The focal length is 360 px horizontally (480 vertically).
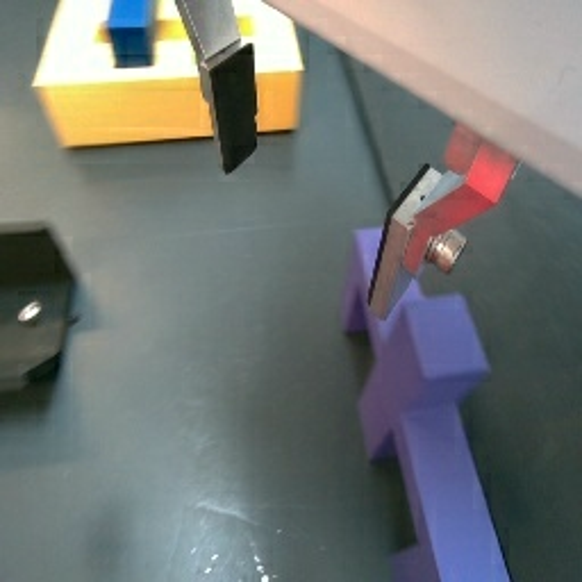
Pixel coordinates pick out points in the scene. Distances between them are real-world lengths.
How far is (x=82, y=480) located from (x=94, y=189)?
197 millimetres

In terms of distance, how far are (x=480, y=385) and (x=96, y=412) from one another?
0.259 meters

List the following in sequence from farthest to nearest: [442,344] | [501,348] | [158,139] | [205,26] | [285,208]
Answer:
[158,139], [285,208], [501,348], [442,344], [205,26]

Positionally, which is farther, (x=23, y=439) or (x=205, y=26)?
(x=23, y=439)

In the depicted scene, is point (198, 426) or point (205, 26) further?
point (198, 426)

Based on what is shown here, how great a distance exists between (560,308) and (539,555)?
0.108 metres

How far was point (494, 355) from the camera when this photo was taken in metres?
0.235

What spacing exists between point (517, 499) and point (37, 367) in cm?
30.0

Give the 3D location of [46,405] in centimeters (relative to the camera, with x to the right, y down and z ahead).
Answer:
(-16.1, 5.9, 23.8)

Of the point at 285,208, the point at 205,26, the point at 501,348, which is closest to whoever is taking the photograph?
the point at 205,26

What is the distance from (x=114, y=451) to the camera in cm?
22.8

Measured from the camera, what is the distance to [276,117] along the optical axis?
1.170ft

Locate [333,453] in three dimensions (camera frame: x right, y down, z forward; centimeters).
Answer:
(3.2, 8.1, 23.5)

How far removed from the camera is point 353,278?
9.48 inches

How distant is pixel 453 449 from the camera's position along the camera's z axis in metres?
0.172

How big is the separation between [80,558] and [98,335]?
111mm

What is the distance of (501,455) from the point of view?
0.220 m

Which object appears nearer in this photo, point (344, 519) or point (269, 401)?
point (344, 519)

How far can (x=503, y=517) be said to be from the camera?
21.2 centimetres

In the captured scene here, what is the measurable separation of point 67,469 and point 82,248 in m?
0.137

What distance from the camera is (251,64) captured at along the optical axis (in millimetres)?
153

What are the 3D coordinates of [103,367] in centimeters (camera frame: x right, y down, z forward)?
(-12.9, 4.1, 25.2)

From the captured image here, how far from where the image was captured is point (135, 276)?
0.286 metres
